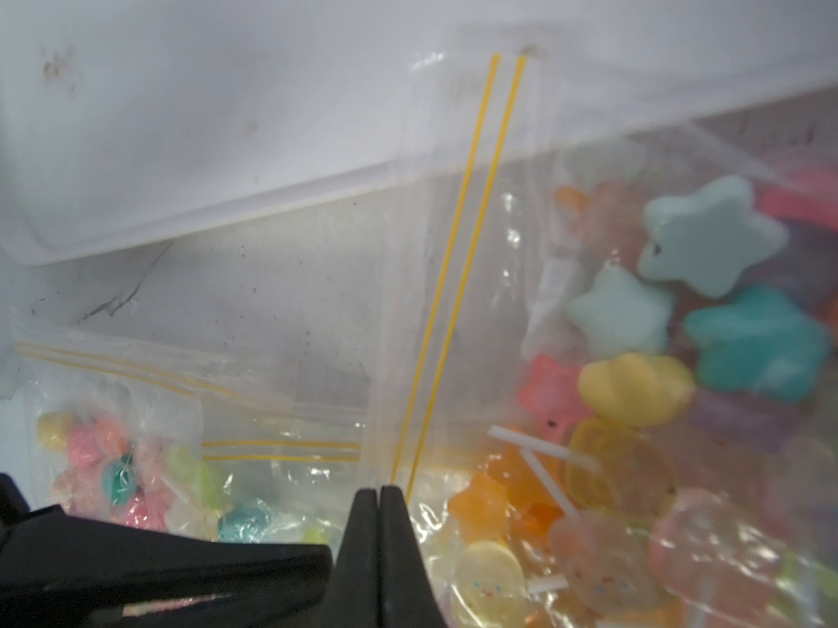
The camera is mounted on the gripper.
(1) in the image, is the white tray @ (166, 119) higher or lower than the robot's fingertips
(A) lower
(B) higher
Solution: (B) higher
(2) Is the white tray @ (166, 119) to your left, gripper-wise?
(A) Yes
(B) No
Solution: (A) Yes
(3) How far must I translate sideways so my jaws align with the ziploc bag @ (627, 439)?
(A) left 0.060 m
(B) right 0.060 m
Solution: (B) right 0.060 m
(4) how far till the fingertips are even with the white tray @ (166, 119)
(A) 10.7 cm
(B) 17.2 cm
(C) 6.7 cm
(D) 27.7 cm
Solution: (A) 10.7 cm
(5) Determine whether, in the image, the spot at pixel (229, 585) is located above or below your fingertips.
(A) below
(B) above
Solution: (A) below
